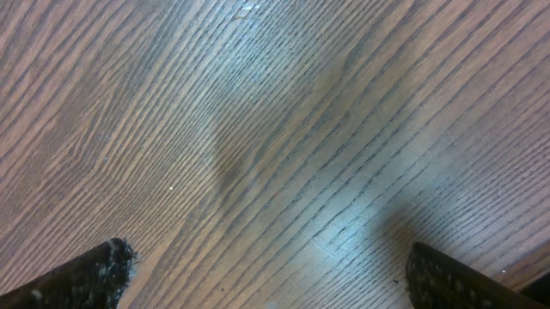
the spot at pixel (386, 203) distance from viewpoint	18.6cm.
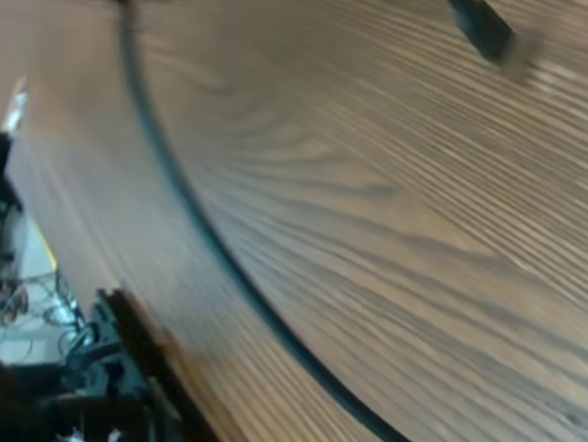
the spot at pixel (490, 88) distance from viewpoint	27.4cm.
